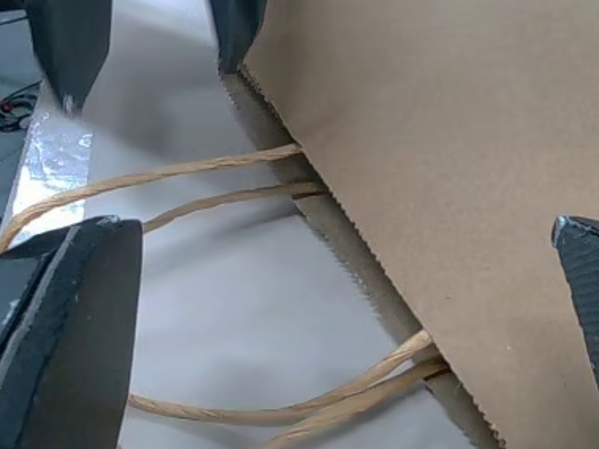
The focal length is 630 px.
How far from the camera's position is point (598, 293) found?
92 mm

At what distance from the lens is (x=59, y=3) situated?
17.6cm

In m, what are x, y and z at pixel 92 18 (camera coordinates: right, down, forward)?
(-0.067, -0.066, 0.195)

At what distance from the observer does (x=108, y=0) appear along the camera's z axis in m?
0.207

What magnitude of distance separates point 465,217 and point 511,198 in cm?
1.2

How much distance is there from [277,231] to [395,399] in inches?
2.49

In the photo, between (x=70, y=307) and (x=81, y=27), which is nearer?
(x=70, y=307)

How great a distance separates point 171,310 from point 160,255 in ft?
0.067

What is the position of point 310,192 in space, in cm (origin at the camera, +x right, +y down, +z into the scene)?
(0.3, -1.1, 20.3)

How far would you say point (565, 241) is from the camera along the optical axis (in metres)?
0.102

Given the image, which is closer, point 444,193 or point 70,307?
point 70,307

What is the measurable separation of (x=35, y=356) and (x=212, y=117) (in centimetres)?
18.2

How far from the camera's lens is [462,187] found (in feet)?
0.520

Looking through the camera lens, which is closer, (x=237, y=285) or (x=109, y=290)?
(x=109, y=290)

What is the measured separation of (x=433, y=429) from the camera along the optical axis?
0.511 feet

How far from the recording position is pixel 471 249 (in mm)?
149

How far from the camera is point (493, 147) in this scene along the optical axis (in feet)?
0.531

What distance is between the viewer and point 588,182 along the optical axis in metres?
0.152

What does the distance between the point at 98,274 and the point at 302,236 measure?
0.396ft

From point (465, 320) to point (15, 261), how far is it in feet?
0.328

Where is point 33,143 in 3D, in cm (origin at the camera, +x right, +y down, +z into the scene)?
(-9.8, -3.0, 22.6)
